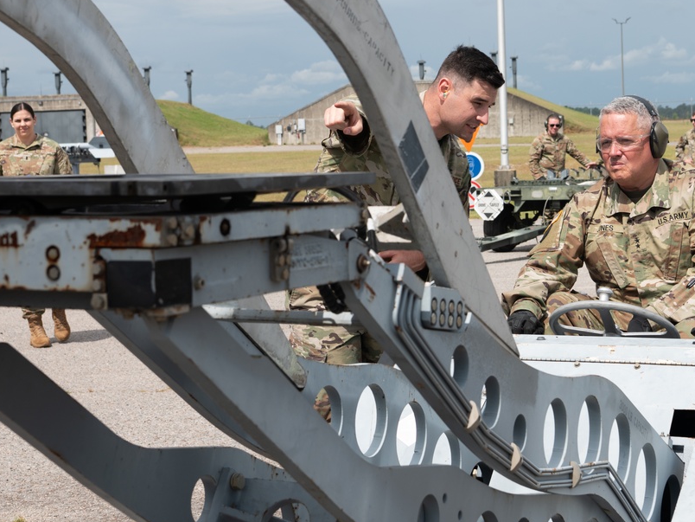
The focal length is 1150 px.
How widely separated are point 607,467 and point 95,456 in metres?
1.46

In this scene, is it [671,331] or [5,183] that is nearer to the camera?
[5,183]

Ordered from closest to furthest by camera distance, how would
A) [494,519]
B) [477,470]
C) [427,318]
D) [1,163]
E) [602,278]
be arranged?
[427,318], [494,519], [477,470], [602,278], [1,163]

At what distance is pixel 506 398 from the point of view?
2738mm

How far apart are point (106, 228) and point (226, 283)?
0.72ft

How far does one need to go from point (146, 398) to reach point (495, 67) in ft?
14.4

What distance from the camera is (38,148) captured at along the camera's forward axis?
374 inches

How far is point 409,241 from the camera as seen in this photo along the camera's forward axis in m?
2.66

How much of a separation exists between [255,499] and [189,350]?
4.40 feet

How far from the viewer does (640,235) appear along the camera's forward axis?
500cm

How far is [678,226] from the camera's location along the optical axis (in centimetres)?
492

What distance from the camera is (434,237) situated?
2.46 metres

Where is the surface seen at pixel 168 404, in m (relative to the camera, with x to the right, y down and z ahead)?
(-1.16, 0.93, 7.42)

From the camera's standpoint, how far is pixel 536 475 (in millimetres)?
2854

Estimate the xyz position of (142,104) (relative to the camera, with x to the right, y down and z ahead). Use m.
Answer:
(-0.47, -0.35, 2.59)

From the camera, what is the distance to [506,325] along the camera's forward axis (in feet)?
9.13

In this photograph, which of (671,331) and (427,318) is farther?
(671,331)

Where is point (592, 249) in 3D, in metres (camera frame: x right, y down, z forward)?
(1.10, -0.05, 5.14)

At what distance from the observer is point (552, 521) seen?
3199 millimetres

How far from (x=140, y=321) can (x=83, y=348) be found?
23.4 feet

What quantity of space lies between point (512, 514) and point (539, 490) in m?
0.12

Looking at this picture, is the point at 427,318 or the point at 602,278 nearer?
the point at 427,318

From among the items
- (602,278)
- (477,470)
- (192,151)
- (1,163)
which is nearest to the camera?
(477,470)
